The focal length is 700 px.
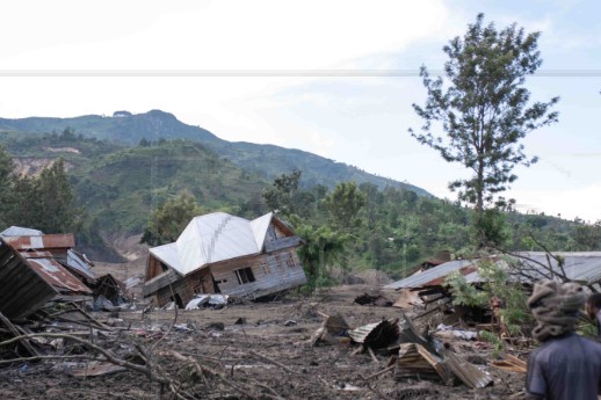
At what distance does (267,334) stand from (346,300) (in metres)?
14.8

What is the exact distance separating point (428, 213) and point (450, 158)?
26647 millimetres

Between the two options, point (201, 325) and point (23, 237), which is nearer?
point (201, 325)

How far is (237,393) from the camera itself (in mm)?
9422

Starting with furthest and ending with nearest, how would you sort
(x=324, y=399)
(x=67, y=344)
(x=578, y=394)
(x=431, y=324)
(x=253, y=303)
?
(x=253, y=303) > (x=431, y=324) > (x=67, y=344) > (x=324, y=399) > (x=578, y=394)

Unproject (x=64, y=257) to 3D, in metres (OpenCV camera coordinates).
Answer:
(-12.28, 3.02, 35.66)

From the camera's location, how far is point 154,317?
25.7 meters

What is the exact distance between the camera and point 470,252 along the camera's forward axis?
1259 centimetres

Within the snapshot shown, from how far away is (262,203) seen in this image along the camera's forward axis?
229ft

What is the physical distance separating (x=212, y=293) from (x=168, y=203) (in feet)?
66.9

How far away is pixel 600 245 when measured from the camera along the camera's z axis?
45282mm

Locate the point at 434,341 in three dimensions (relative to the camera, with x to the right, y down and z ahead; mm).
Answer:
(2389, 2537, 12613)

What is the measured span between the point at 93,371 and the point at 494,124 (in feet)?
93.1

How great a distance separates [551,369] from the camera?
3966 millimetres

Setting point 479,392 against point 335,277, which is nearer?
point 479,392

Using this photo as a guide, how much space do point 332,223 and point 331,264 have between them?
11.0 metres

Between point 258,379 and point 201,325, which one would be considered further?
point 201,325

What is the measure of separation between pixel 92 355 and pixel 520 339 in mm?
8088

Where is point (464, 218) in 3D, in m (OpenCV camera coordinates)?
(13.92, 1.61, 60.40)

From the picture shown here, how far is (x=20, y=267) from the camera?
13.3 m

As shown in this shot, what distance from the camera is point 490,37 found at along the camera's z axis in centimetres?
3620

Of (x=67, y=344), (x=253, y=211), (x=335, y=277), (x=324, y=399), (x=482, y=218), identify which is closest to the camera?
(x=324, y=399)

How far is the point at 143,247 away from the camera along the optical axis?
7046cm
